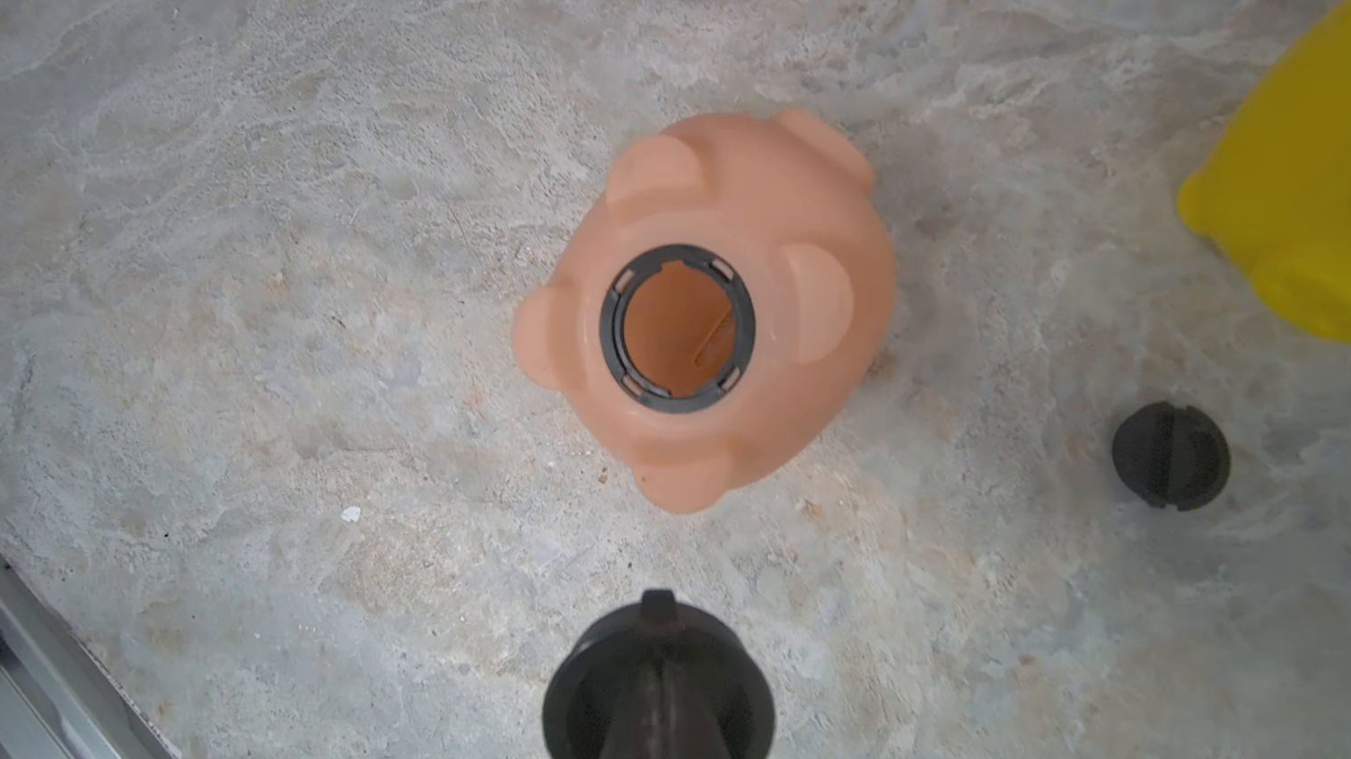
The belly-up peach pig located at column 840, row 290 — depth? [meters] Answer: 0.153
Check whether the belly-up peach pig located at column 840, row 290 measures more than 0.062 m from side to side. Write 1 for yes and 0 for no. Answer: 1
